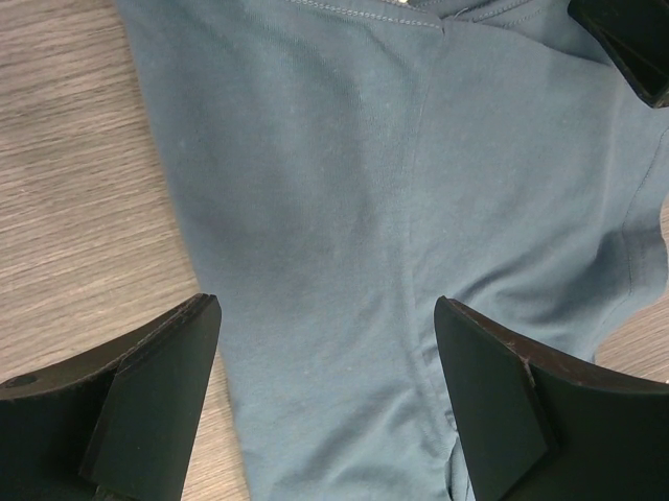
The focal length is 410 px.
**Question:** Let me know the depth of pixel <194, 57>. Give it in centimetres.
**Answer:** ~16.4cm

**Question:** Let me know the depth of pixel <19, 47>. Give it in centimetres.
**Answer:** ~14.9cm

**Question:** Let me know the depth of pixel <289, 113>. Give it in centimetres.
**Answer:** ~18.1cm

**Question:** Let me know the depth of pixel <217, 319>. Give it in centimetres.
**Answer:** ~14.6cm

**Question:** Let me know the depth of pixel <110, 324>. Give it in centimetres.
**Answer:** ~19.0cm

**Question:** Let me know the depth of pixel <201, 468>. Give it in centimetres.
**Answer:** ~22.9cm

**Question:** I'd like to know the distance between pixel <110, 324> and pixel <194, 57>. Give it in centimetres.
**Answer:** ~12.5cm

